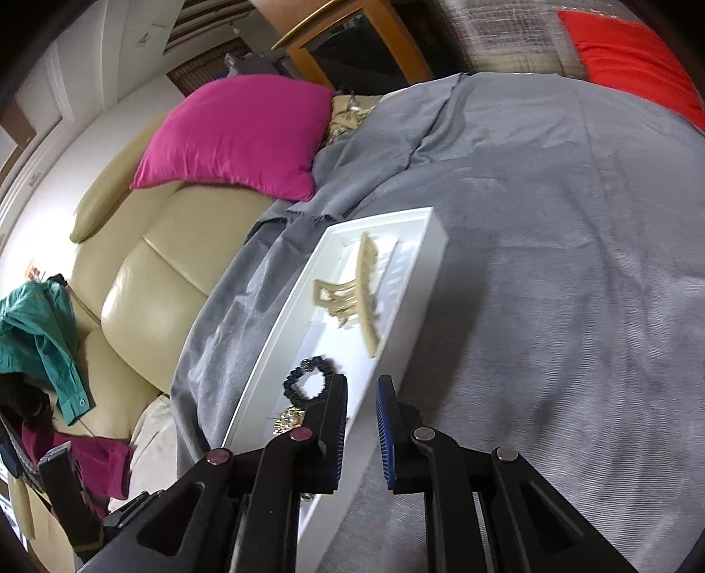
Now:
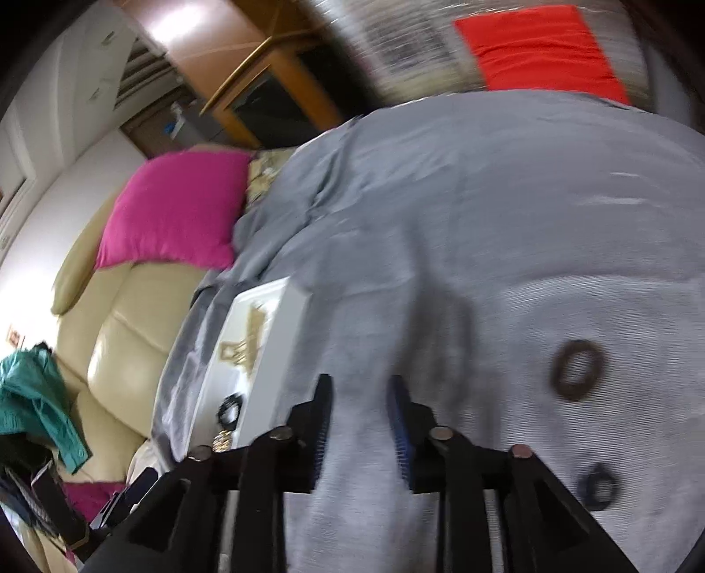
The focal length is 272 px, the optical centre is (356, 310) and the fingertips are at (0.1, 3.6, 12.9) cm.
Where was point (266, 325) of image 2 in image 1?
[381, 266]
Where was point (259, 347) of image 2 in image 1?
[373, 293]
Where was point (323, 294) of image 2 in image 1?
[465, 240]
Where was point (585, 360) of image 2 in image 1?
out of view
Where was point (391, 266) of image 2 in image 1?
[553, 225]
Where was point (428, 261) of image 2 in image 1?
[596, 229]
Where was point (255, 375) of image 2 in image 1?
[378, 329]
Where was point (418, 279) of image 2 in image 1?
[598, 245]
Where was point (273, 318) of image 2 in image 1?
[413, 255]
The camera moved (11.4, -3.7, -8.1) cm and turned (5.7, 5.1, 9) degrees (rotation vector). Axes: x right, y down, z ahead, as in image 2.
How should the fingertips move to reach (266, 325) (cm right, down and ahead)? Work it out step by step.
In image 1: (381, 266)
Lens distortion: small
Corrected for the turn = (381, 266) rotated by (-5.7, -5.1, -9) degrees = (352, 292)
Disparity in x = 352 - 266 = 86 px
Pixels from centre = 352 - 356 = -4 px
Depth = (focal length × move right - pixels from centre × move ahead) / disparity = (272 × 11.4 - (-4) × (-8.1)) / 86 = (3100.8 - 32.4) / 86 = 3068.4 / 86 = 35.7 cm
Right of the camera ≈ -12.3 cm
Down from the camera ≈ 2.1 cm
From the fingertips = (right, down, depth) - fingertips = (-12.3, 2.1, 35.7) - (0.1, 3.6, 12.9) = (-12.4, -1.5, 22.8) cm
Between the fingers? no
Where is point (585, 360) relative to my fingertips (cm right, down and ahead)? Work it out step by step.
In image 1: out of view, so can't triangulate
Depth by eye ≈ 14.2 cm
Right of the camera ≈ 16.5 cm
Down from the camera ≈ 3.6 cm
From the fingertips = (right, down, depth) - fingertips = (16.5, 3.6, 14.2) - (0.1, 3.6, 12.9) = (16.4, 0.0, 1.3) cm
Between the fingers? no
